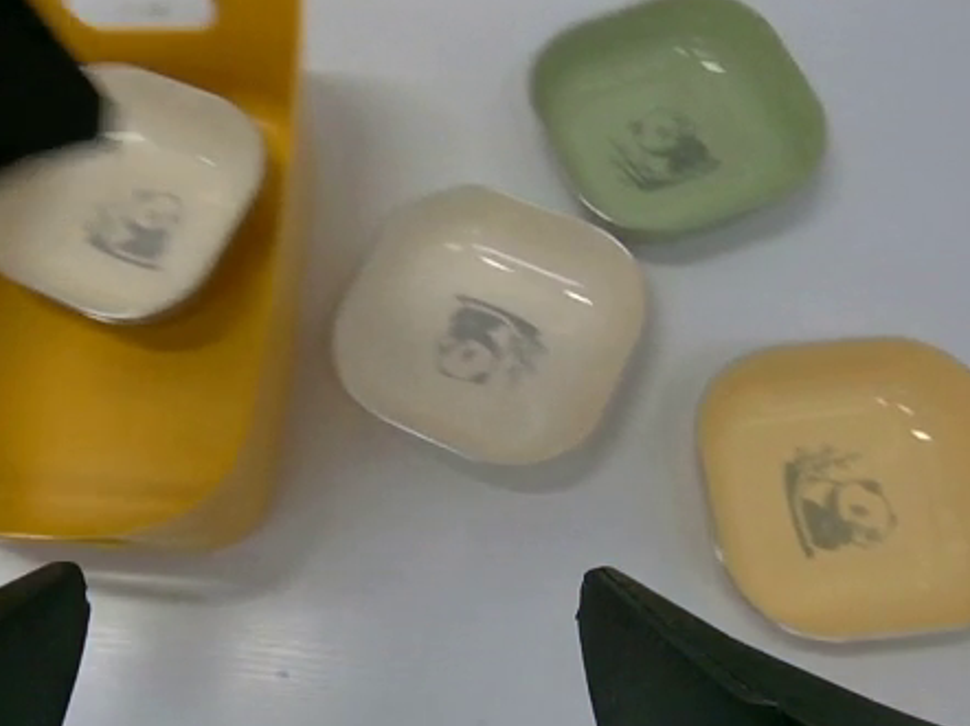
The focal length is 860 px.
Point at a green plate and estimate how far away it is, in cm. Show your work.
Position in the image: (681, 115)
Edge pixels: (561, 160), (794, 64)
Size in the image = sqrt((794 - 561)^2 + (160 - 64)^2) = 252 px
Real size ≈ 13.5 cm
Distance = focal length * real size / size in the image = 860 * 13.5 / 252 = 46.1 cm
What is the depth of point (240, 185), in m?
0.47
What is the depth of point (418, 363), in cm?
46.8
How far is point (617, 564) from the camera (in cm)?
43.0
